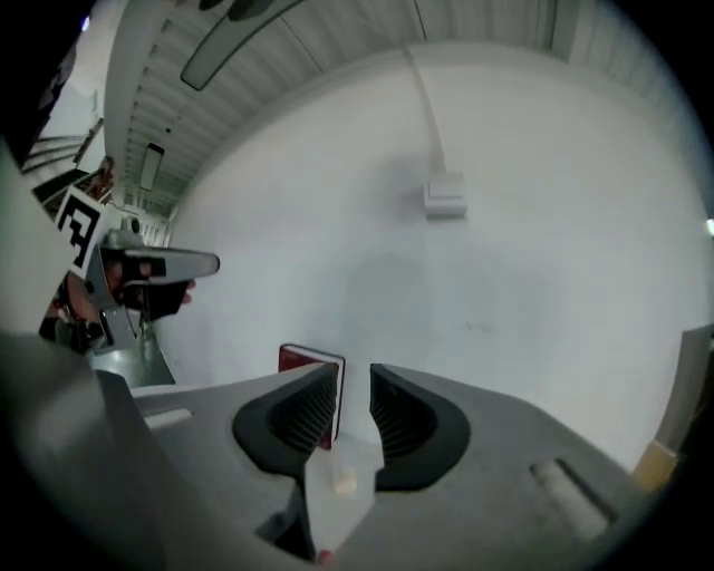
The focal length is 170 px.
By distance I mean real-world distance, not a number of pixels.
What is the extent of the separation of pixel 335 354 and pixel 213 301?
0.68 m

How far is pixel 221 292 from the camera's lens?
0.62 metres

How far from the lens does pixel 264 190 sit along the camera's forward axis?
58.4 centimetres

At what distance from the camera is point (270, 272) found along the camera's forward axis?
0.50 meters

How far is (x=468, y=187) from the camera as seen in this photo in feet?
0.98

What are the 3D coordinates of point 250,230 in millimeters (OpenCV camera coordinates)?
(-408, -205, 584)

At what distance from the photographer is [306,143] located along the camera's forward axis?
1.730 feet

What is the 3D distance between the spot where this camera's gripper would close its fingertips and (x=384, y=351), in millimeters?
259

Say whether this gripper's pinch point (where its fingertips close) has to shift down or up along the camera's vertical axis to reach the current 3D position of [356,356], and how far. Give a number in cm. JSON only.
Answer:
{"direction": "down", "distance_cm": 11.2}

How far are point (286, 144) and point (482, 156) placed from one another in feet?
2.42

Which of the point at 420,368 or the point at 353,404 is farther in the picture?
the point at 353,404

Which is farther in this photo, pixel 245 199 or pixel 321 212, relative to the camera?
pixel 245 199

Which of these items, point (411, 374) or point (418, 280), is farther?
point (418, 280)

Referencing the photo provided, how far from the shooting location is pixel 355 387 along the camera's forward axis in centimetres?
35.0

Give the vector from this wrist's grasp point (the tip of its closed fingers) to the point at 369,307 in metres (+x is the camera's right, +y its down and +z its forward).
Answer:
(0.039, 0.001, 0.257)

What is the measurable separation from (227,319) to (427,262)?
742 mm

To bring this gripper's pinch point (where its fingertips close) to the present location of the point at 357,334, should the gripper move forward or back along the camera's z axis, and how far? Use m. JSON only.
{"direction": "forward", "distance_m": 0.260}

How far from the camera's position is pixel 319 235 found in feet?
1.44

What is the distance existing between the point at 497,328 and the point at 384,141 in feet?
1.77

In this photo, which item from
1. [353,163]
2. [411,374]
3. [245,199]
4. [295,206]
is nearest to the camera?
[411,374]

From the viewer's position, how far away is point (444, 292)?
1.006 ft

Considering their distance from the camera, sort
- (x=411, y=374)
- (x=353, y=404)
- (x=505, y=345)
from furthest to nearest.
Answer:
1. (x=353, y=404)
2. (x=505, y=345)
3. (x=411, y=374)

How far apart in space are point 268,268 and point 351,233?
301 millimetres

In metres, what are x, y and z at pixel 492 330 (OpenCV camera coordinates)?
(0.261, 0.091, 0.261)

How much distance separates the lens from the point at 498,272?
0.877ft

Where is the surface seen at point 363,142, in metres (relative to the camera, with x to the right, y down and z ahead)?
(0.025, -0.424, 0.422)

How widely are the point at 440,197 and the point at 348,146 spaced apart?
1.160 ft
